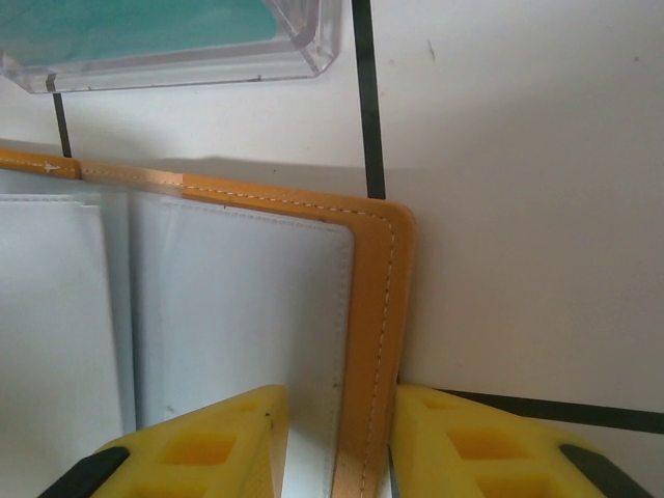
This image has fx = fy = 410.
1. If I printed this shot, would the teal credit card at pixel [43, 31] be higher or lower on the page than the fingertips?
In the shot, the teal credit card at pixel [43, 31] appears higher than the fingertips.
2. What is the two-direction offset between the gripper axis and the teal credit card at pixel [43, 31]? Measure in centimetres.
Go 7.2cm left and 7.6cm up.
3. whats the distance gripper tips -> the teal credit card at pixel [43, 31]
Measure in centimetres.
About 11.3cm straight-line.
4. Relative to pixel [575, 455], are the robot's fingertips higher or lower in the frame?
In the frame, the robot's fingertips appear higher than pixel [575, 455].
